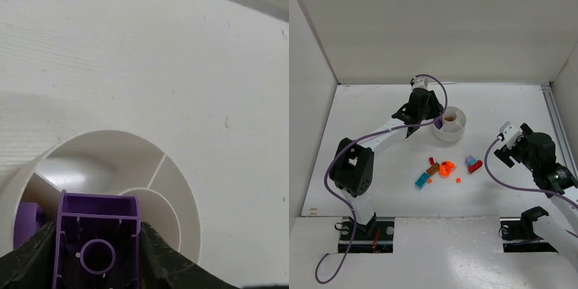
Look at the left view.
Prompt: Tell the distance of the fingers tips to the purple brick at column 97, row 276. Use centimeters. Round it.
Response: Roughly 3 cm.

